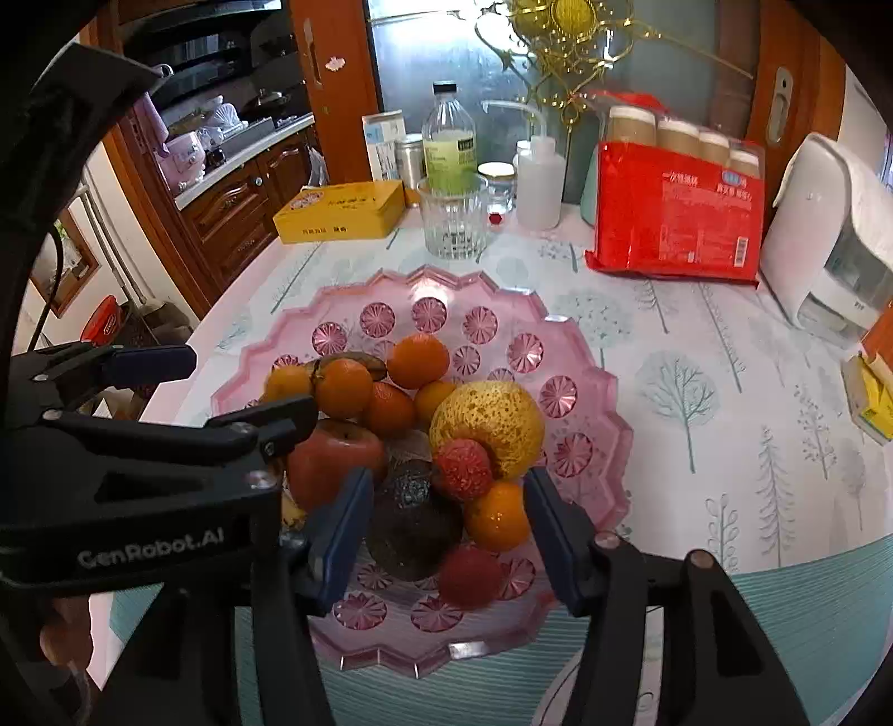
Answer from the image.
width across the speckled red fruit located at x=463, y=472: 29mm
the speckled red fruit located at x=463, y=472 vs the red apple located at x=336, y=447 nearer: the speckled red fruit
